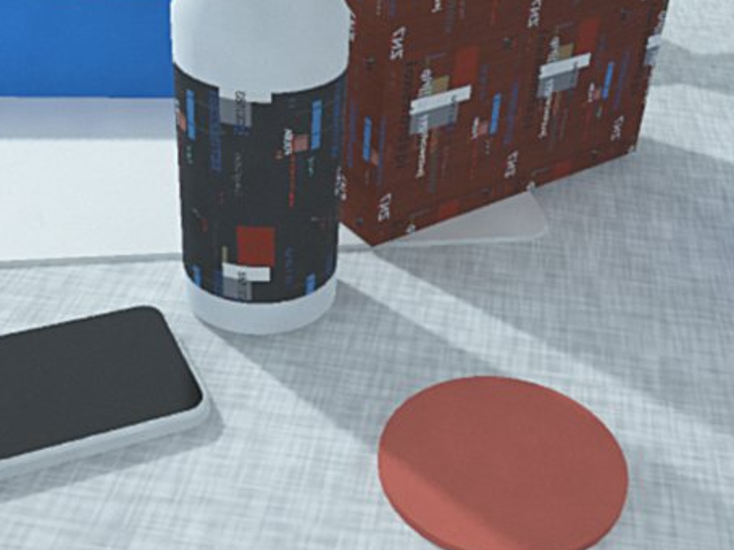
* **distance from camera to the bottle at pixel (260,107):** 36.8 cm
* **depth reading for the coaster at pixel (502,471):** 36.9 cm
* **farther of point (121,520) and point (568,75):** point (568,75)
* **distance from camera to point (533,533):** 34.7 cm
